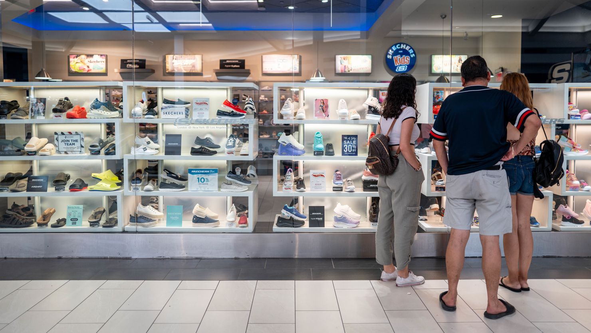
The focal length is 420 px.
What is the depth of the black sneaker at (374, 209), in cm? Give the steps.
Opposite edges: (374, 196), (373, 222)
Real span across the line of sight ≈ 26.8 cm
Apparent span = √((374 − 373)² + (222 − 196)²) = 26 px
Depth = focal length × real span / apparent span = 420 × 26.8 / 26 = 432.9 cm
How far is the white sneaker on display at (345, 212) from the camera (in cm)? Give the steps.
Opposite edges: (333, 209), (360, 216)
Real span across the line of sight ≈ 28.1 cm
Apparent span = √((360 − 333)² + (216 − 209)²) = 28 px
Depth = focal length × real span / apparent span = 420 × 28.1 / 28 = 421.5 cm
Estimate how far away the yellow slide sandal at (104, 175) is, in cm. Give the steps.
Opposite edges: (91, 174), (121, 181)
Real span across the line of sight ≈ 31.4 cm
Apparent span = √((121 − 91)² + (181 − 174)²) = 31 px
Depth = focal length × real span / apparent span = 420 × 31.4 / 31 = 425.4 cm
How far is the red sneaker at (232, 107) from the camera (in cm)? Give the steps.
Opposite edges: (223, 101), (245, 114)
Real span across the line of sight ≈ 25.4 cm
Apparent span = √((245 − 223)² + (114 − 101)²) = 26 px
Depth = focal length × real span / apparent span = 420 × 25.4 / 26 = 410.3 cm
